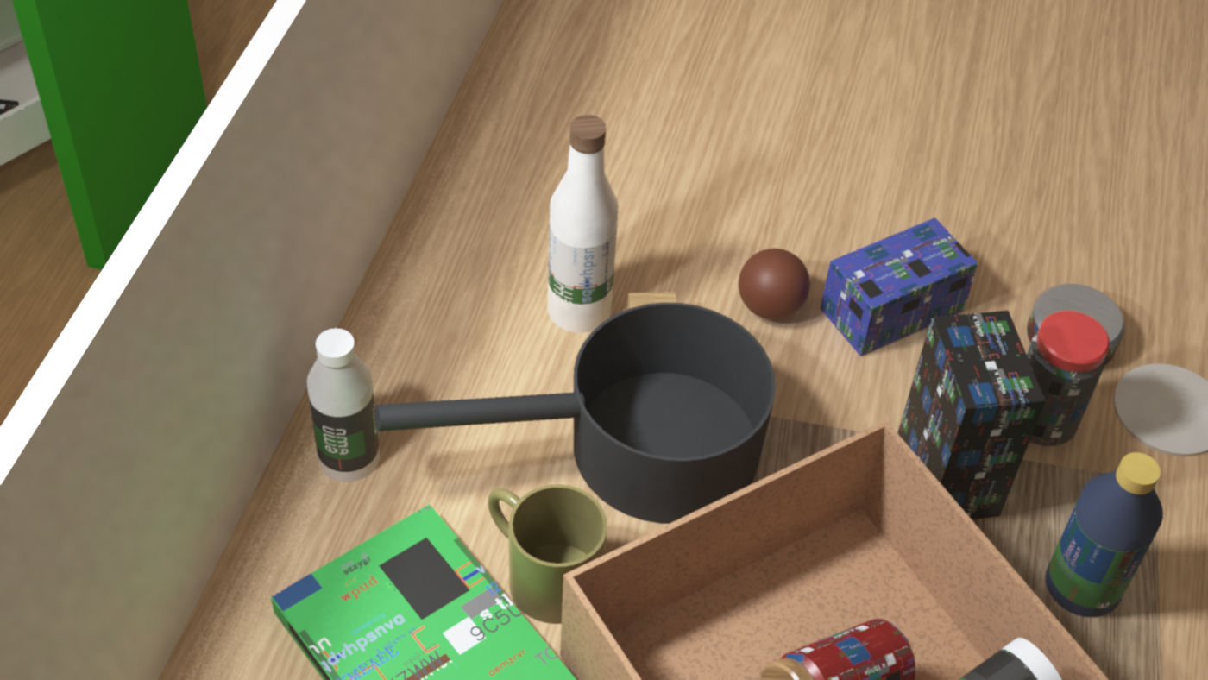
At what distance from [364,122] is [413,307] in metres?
0.186

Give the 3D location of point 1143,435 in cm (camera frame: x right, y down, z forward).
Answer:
(48.4, 8.5, 151.0)

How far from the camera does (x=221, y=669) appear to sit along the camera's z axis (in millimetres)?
1326

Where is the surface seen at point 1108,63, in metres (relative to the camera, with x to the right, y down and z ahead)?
(0.552, -0.303, 1.844)

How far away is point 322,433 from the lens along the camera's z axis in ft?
4.593

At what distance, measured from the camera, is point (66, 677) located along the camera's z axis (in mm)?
1145

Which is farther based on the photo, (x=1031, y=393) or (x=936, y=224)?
(x=936, y=224)

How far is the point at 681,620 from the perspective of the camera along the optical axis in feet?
4.489

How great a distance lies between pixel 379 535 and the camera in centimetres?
138.3

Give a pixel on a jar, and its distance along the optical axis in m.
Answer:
(1066, 372), 1.422 m

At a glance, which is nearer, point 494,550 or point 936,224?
point 494,550

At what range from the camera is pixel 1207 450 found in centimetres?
150.4

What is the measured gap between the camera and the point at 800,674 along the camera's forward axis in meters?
1.214

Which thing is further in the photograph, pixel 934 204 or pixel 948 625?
pixel 934 204

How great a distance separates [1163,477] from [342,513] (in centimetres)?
71.7

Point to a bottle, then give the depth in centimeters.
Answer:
(582, 233), 146.2 centimeters

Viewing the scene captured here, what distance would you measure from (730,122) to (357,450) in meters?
0.577

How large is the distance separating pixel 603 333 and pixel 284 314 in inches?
10.68

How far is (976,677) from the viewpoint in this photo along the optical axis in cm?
119.3
